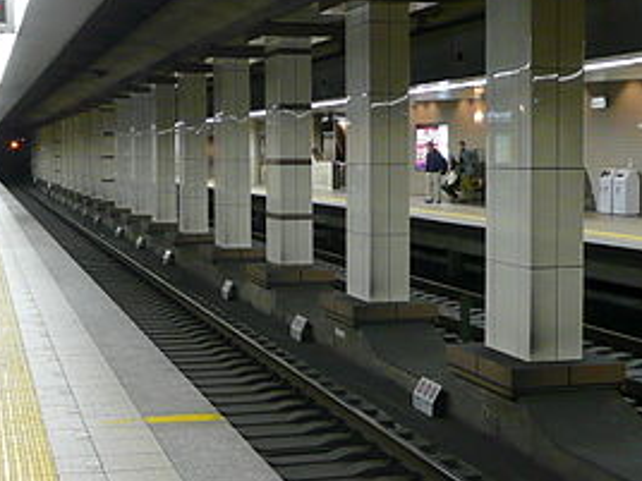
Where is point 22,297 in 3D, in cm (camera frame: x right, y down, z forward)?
(-346, 67, 1451)

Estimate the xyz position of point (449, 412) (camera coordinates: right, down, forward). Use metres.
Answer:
(0.89, 1.20, 8.50)

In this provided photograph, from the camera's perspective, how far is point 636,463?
21.3 feet

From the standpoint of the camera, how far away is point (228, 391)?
10152 mm

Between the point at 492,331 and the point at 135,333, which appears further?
the point at 135,333

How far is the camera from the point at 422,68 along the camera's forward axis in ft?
57.3

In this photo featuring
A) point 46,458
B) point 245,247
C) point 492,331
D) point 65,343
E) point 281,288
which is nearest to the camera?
point 46,458

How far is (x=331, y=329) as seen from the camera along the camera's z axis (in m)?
11.5

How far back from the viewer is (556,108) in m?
7.83

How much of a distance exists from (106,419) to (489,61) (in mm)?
3495

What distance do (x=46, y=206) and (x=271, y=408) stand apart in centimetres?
3364

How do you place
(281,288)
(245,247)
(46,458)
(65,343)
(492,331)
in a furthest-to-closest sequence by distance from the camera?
(245,247) → (281,288) → (65,343) → (492,331) → (46,458)

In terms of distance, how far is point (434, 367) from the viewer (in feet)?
31.5

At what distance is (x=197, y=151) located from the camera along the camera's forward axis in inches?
804

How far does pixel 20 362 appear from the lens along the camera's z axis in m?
9.98

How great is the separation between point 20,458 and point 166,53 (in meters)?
12.6

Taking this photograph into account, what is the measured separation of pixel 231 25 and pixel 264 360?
4964 mm

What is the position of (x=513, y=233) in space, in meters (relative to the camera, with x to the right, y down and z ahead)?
(1.27, -0.05, 8.06)

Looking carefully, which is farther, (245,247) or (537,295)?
(245,247)

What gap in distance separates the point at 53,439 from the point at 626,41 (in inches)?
311

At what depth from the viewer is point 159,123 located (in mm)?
23093

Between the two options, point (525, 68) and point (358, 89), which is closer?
point (525, 68)

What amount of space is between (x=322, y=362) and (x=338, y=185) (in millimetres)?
28424
